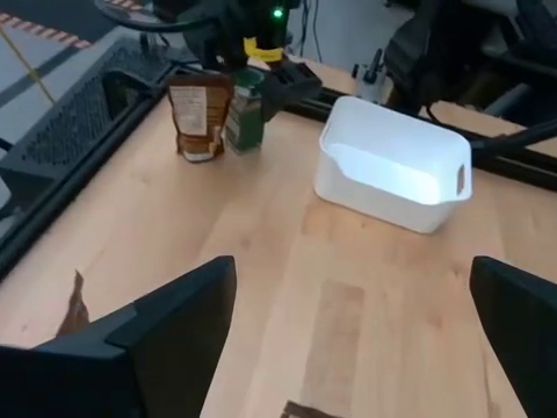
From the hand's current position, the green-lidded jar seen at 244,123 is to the left.
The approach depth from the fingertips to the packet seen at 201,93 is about 14.2in.
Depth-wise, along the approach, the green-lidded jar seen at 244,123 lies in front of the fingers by 15.8in.
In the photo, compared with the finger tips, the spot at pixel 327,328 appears lower.
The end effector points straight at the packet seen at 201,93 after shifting 5.8in left and 1.5in up.
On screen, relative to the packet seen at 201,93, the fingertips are lower.
